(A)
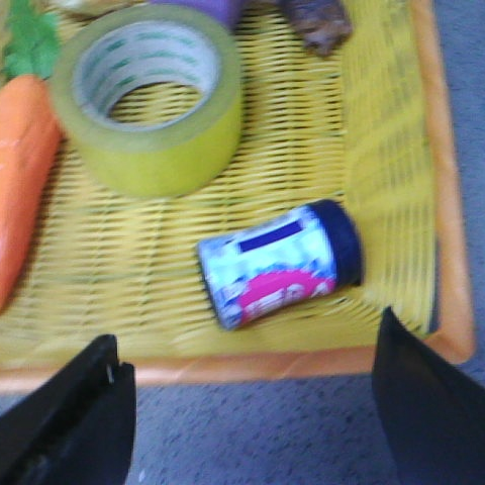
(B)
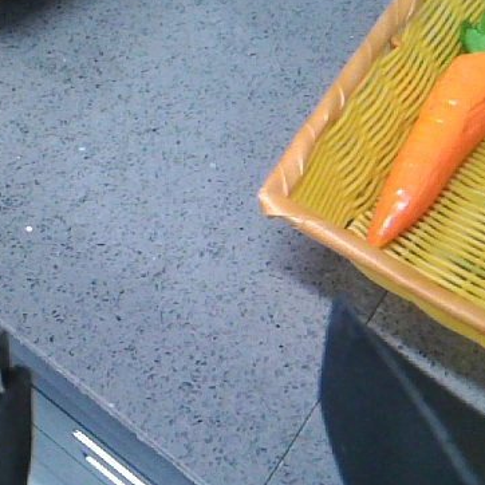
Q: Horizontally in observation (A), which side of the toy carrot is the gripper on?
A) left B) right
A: B)
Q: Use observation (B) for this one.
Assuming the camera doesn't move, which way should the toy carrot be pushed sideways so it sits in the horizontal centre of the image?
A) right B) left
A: B)
